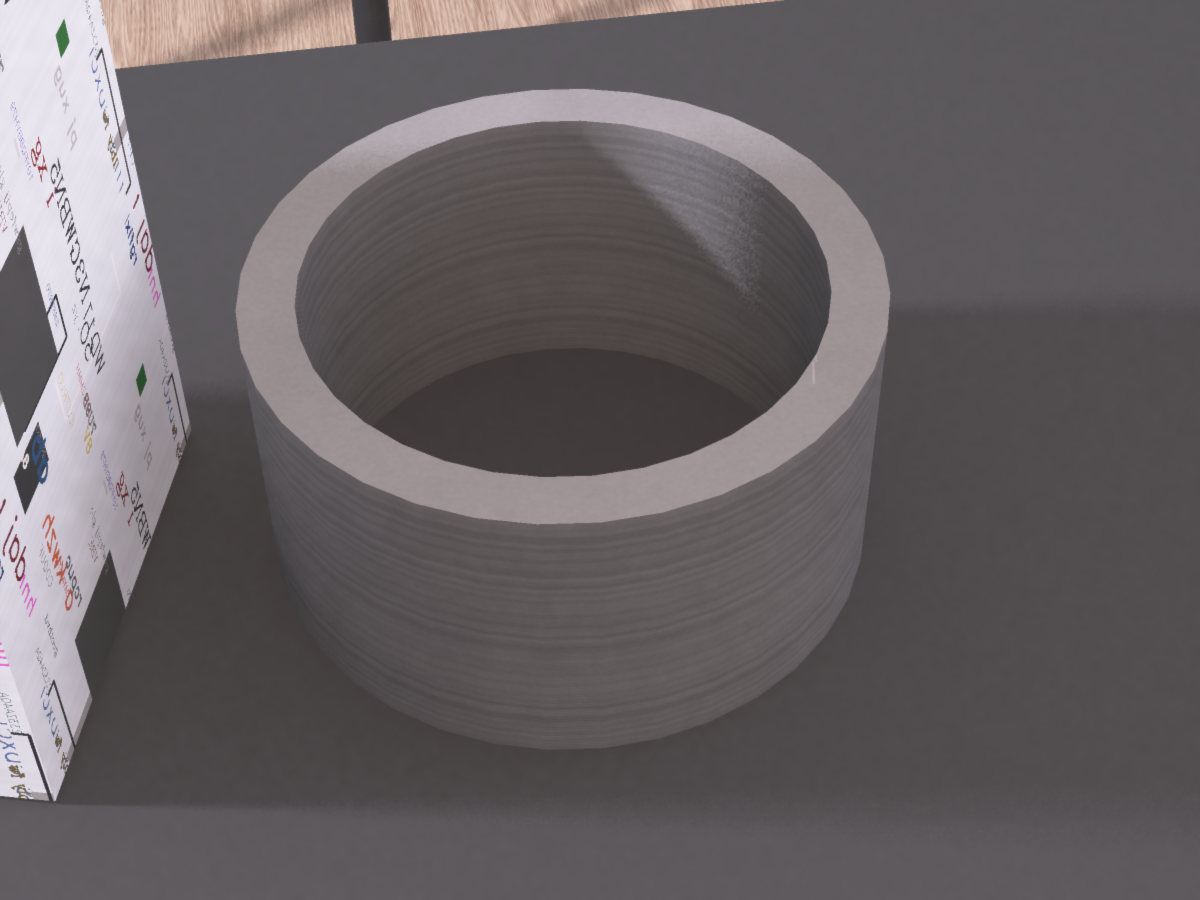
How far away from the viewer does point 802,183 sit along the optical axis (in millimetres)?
315

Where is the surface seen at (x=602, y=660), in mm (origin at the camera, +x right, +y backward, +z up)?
(0, -288, -29)

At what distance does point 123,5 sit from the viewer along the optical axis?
5.899ft

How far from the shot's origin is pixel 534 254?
0.34 m

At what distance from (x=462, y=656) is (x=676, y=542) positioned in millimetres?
37

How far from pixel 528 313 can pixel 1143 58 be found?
0.15 meters

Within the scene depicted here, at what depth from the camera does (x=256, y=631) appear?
1.044ft

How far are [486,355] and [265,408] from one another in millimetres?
77

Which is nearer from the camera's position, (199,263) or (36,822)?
(36,822)

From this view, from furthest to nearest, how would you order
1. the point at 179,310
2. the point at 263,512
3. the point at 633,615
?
the point at 179,310
the point at 263,512
the point at 633,615

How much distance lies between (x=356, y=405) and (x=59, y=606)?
0.07 meters

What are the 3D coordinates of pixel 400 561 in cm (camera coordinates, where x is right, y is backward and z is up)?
(-2.7, -28.1, -1.5)

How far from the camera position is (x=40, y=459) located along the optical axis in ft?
0.92

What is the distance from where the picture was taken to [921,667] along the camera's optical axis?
312 millimetres

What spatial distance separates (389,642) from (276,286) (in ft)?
0.17

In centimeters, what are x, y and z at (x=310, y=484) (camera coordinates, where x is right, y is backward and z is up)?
(-3.9, -28.4, -0.5)

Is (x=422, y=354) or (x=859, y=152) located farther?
(x=859, y=152)

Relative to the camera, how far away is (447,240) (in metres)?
0.34

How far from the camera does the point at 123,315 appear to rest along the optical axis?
308 millimetres

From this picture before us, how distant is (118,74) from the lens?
41.8 cm

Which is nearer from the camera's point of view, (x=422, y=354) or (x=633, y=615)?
(x=633, y=615)

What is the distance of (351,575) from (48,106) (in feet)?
0.24

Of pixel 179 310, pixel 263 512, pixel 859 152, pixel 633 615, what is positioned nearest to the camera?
pixel 633 615
